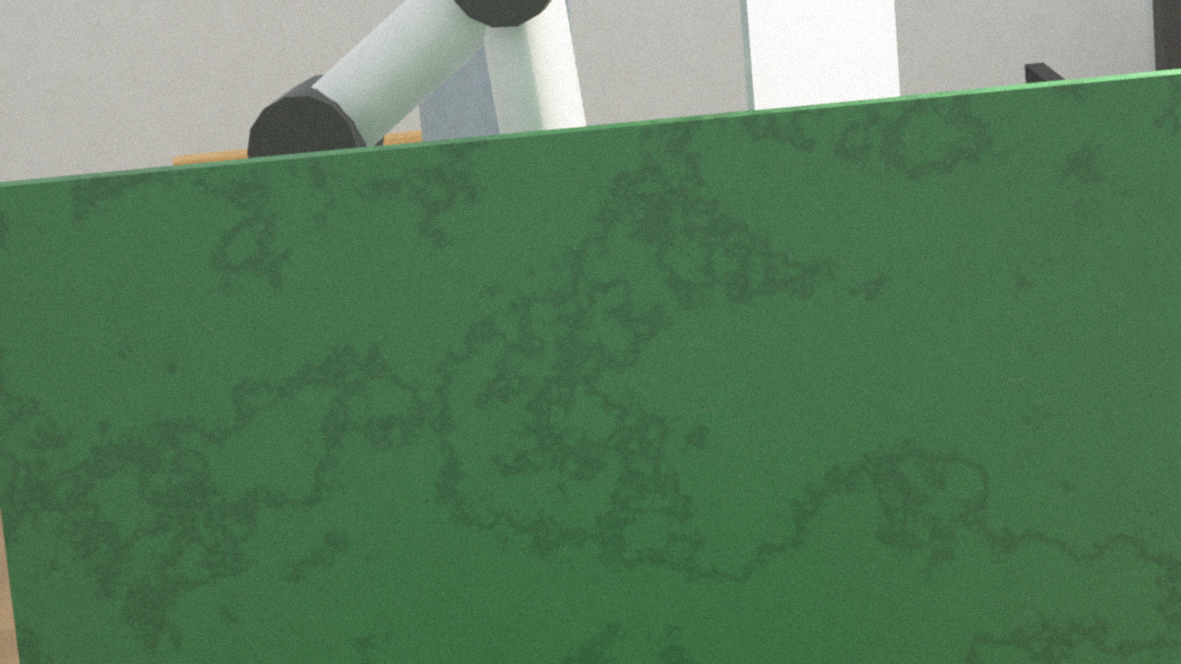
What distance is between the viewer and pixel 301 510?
289.2cm

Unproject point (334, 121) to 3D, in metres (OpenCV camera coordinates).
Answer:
(-0.218, -0.179, 3.201)

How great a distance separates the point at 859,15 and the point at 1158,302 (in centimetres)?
51.2

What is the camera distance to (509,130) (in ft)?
10.47

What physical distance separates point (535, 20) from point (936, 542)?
575mm

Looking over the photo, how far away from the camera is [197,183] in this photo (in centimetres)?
282.8

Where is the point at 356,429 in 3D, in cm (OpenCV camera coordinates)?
(-17.9, 7.5, 288.1)

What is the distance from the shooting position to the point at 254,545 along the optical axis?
2895 millimetres

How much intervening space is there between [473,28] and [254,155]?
221 millimetres

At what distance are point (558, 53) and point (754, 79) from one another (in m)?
0.17

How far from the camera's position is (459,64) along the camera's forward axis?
3.21 m

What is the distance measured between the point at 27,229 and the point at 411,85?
18.96 inches

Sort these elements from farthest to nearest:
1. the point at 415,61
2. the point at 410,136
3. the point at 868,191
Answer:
the point at 410,136 → the point at 415,61 → the point at 868,191

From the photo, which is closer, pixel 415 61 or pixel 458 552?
pixel 458 552

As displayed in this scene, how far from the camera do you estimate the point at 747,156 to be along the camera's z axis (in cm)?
285.8

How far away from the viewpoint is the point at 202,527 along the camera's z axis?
2889 mm

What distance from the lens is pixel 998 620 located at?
9.708 feet

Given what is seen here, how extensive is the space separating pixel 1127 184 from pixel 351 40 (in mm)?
3932

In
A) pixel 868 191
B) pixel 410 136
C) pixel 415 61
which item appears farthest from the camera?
pixel 410 136

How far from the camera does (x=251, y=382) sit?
286.6 cm

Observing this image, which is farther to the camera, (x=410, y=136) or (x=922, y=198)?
(x=410, y=136)

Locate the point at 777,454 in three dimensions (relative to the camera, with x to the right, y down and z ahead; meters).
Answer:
(0.145, 0.095, 2.913)
